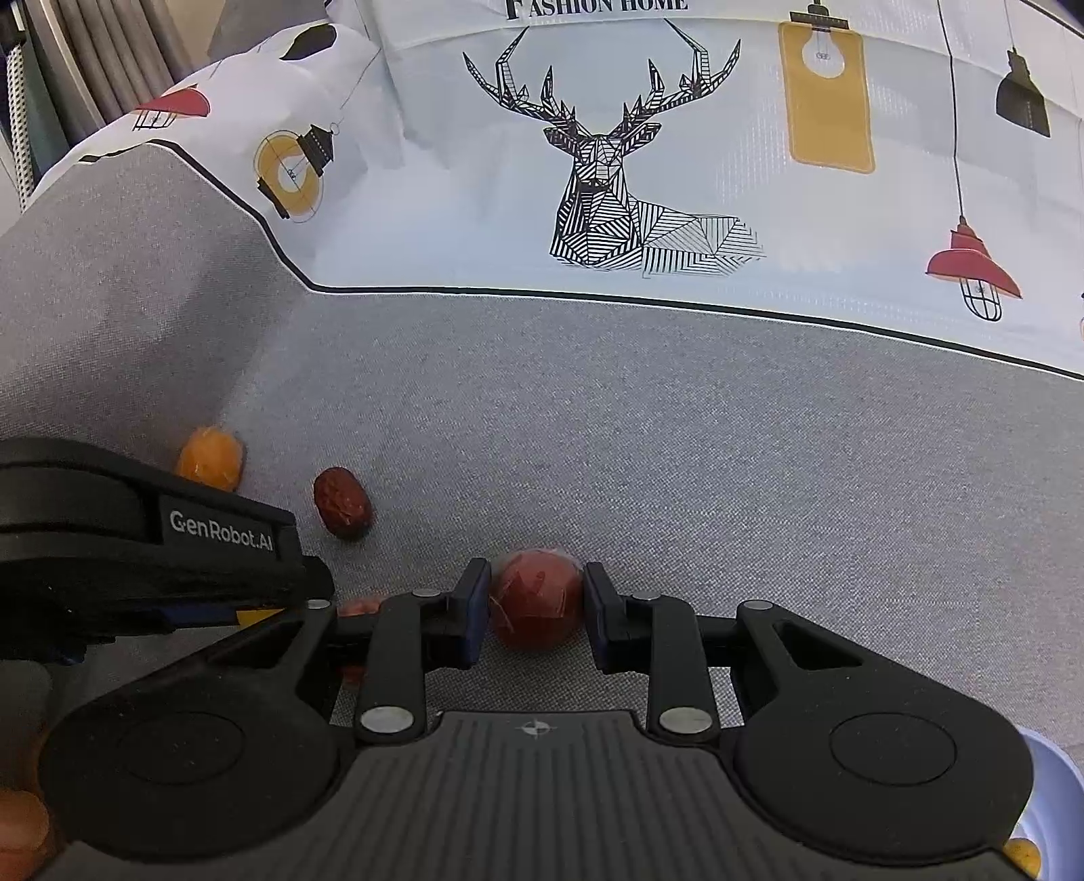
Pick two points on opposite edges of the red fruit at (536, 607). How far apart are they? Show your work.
Actual span ≈ 2.8 cm
Opposite edges: (536, 549), (536, 651)
Span in pixels = 651 - 549 = 102 px
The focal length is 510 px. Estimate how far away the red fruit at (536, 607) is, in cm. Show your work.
Depth = focal length * actual span / span in pixels = 510 * 2.8 / 102 = 14.0 cm
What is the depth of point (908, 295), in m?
0.221
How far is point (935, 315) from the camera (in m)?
0.211
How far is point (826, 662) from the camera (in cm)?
7.0
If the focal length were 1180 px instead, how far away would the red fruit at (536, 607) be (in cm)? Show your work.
Depth = focal length * actual span / span in pixels = 1180 * 2.8 / 102 = 32.4 cm
